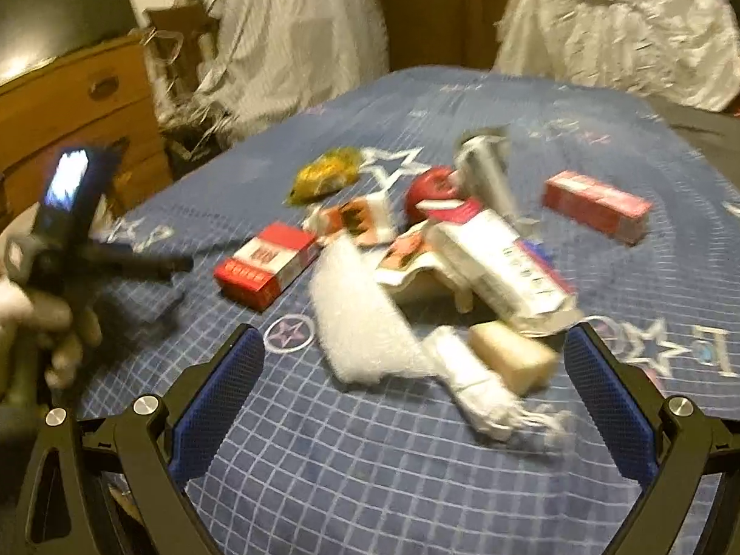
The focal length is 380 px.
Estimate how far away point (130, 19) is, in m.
0.83
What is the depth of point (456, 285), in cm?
27.3
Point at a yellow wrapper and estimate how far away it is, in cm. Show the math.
Pixel: (334, 171)
Endpoints: (315, 160), (332, 193)
Size in pixels = sqrt((332 - 315)^2 + (193 - 160)^2) = 37 px
True size ≈ 4.8 cm
Depth = focal length * true size / size in pixels = 380 * 4.8 / 37 = 49.3 cm
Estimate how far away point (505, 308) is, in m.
0.25
